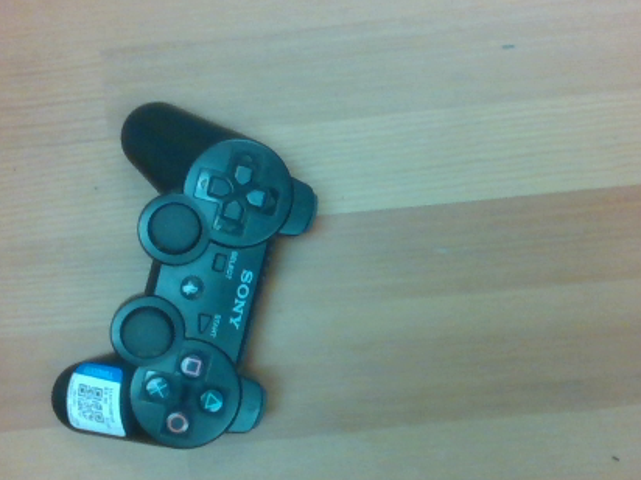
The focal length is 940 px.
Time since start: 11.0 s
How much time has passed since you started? 11.0 seconds
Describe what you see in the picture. A black Sony game controller with a white and blue QR code sticker on one handle lies on a light wooden surface.
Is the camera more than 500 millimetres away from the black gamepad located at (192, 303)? no
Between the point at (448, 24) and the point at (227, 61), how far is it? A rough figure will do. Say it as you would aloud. ninety-nine millimetres
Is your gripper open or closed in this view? I can't tell, because my gripper isn't visible in the picture.
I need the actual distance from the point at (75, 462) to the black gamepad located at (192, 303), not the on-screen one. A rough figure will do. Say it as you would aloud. ninety-eight millimetres
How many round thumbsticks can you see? Two thumbsticks.
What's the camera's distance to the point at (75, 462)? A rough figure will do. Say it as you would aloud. four hundred eighteen millimetres
